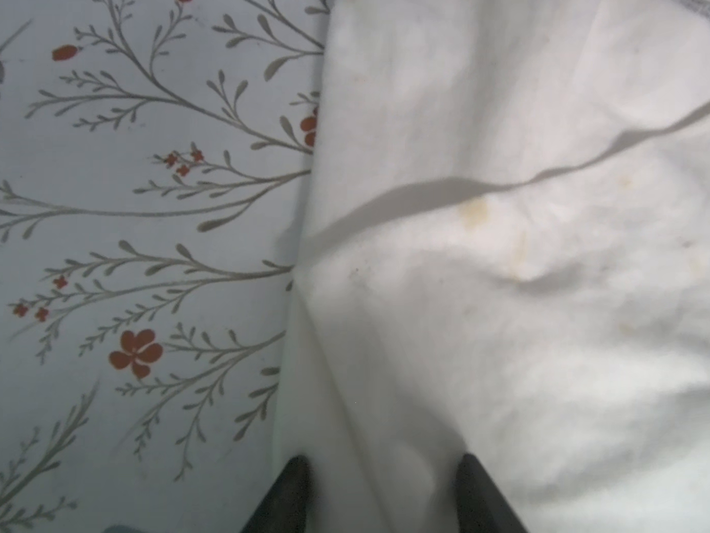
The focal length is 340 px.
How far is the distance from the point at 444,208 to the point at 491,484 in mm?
66

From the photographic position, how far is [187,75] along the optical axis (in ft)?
0.421

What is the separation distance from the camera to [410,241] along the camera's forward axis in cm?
9.6

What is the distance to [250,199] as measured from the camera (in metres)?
0.118

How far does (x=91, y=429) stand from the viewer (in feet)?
0.350

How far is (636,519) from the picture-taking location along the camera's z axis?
0.080 m

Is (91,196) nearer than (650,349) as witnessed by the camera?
No

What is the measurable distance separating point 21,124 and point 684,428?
0.219 m

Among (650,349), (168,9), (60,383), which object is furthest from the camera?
(168,9)

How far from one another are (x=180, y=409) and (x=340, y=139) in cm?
9.3

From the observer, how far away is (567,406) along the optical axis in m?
0.086

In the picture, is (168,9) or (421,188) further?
(168,9)

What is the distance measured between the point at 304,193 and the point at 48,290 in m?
0.085

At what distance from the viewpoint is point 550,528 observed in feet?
0.272

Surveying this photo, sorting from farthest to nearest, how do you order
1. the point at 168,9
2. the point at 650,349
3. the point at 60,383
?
1. the point at 168,9
2. the point at 60,383
3. the point at 650,349

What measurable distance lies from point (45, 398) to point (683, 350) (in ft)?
0.599

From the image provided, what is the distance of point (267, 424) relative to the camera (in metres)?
0.104

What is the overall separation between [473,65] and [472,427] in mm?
105

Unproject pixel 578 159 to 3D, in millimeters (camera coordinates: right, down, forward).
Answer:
(68, -30, 102)

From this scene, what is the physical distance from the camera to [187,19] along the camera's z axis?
13.3 cm

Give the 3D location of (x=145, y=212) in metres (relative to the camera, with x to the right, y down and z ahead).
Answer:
(-0.068, -0.016, 0.119)

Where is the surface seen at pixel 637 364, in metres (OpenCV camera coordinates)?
(0.075, 0.024, 0.085)

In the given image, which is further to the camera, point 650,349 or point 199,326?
point 199,326
